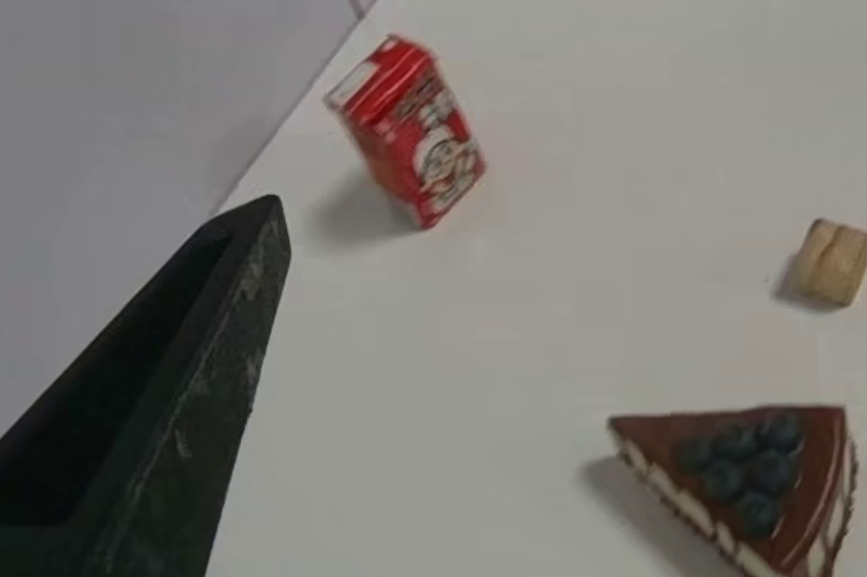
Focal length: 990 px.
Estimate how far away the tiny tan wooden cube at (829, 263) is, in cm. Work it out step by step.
Physical size ≈ 3.4 cm
Edge pixels: (819, 302), (841, 225)
Size in pixels = sqrt((841 - 819)^2 + (302 - 225)^2) = 80 px
Distance = focal length * physical size / size in pixels = 990 * 3.4 / 80 = 42.1 cm
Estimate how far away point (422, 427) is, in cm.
45.2
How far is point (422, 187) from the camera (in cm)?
48.7
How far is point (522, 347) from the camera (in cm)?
46.3
